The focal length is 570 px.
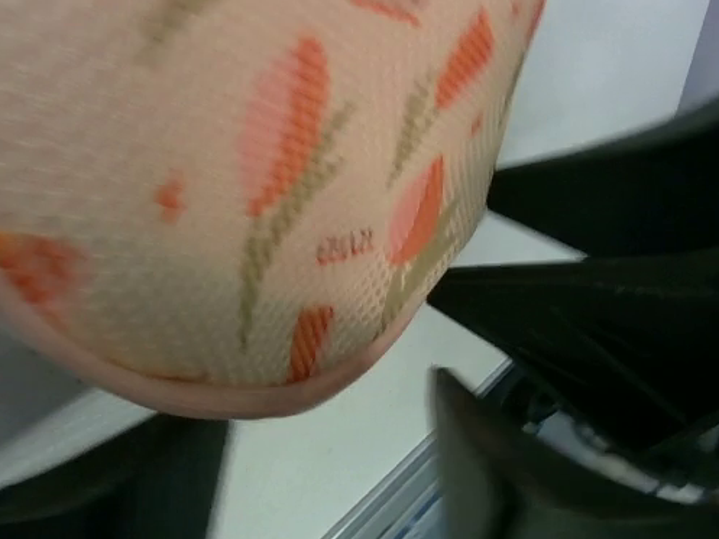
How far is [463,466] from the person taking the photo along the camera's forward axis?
0.337 feet

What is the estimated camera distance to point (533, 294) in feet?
0.513

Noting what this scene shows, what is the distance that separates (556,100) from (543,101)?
18 mm

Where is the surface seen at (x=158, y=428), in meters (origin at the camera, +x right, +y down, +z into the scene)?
(-0.036, 0.028, 0.100)

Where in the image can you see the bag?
(216,148)

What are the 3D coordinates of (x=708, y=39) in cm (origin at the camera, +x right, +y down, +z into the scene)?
(34.2, -22.6, 54.5)

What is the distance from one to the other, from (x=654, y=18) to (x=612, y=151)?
283 millimetres

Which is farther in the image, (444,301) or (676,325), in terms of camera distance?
(444,301)

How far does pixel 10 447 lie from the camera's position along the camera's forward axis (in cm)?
13.4

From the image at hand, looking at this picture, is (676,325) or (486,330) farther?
(486,330)

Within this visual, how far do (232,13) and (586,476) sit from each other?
8.0 centimetres

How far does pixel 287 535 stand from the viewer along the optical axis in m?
0.248

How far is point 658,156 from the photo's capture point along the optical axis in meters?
0.183

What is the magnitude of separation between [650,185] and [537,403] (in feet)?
0.930

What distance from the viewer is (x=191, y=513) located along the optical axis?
10.6 centimetres

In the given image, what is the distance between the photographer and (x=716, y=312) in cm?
13.8

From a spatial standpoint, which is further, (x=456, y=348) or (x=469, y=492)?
(x=456, y=348)

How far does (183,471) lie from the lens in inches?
3.94
